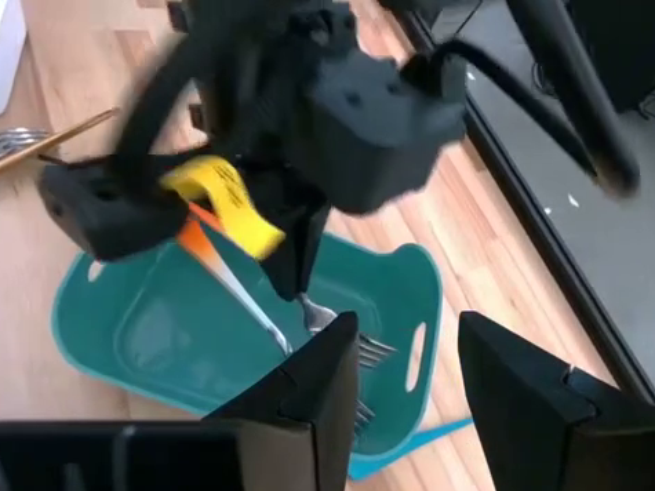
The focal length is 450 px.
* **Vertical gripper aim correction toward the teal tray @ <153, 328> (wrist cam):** down
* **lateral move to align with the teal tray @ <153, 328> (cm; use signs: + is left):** 15.7
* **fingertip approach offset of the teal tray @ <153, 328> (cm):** 16.2
